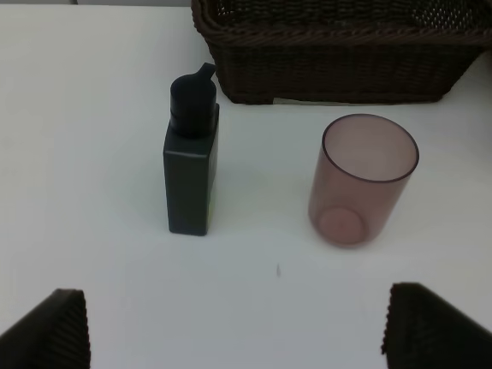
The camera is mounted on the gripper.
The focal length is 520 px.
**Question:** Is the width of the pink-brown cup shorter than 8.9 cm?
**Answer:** yes

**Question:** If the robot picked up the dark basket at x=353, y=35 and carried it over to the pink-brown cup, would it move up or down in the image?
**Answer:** down

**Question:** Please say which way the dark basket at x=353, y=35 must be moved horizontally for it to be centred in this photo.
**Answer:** left

